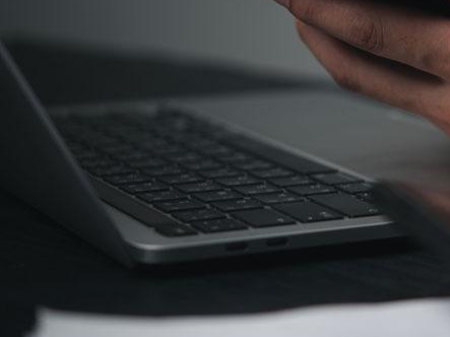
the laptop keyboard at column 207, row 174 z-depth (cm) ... 73
